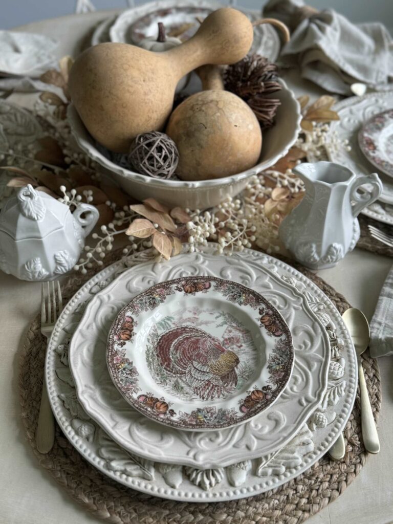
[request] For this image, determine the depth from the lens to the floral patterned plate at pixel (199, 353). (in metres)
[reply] 0.825 m
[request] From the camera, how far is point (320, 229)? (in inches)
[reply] 35.2 in
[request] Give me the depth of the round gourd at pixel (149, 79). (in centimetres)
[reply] 94.0 cm
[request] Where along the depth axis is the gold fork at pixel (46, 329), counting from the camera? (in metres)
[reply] 0.860 m
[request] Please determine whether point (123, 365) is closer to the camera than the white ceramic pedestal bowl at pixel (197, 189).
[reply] yes
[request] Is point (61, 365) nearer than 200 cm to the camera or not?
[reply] yes
